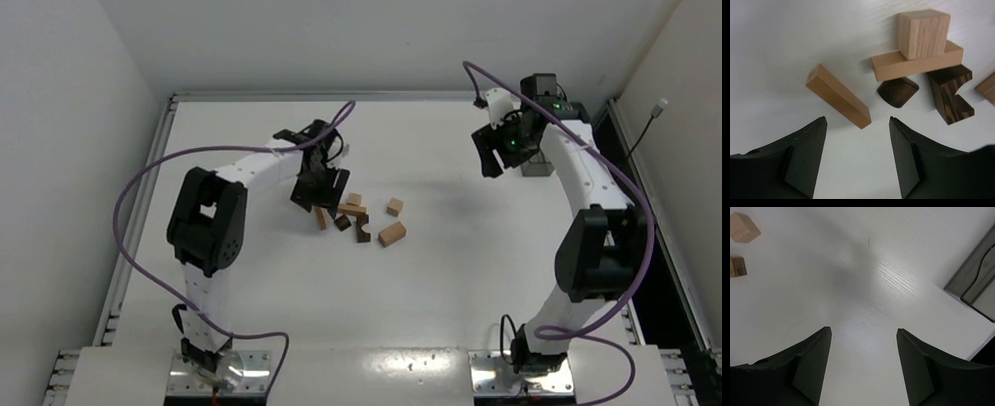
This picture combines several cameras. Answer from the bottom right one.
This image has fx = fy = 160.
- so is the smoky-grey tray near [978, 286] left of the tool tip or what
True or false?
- false
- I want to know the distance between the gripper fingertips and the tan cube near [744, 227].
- 240 millimeters
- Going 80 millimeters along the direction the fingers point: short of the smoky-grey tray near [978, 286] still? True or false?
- true
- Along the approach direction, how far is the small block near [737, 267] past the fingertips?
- 143 millimeters
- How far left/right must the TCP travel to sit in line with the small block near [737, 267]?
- left 204 millimeters
